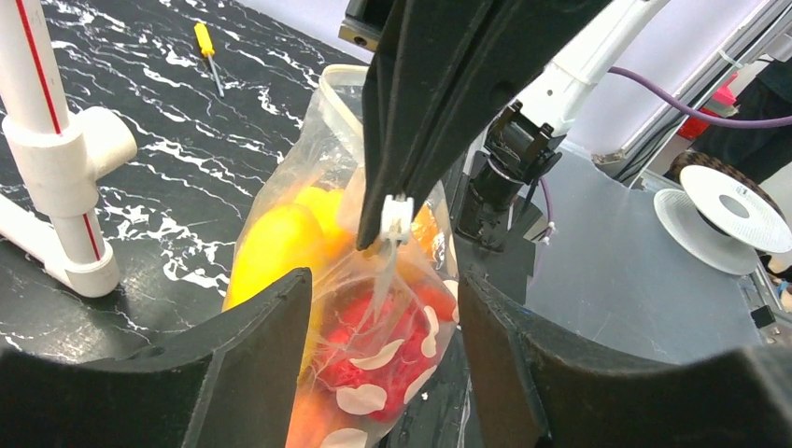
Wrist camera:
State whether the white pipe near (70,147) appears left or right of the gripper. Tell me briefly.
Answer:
Going by the photo, left.
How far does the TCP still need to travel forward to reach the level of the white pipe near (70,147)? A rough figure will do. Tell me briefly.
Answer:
Around 9 cm forward.
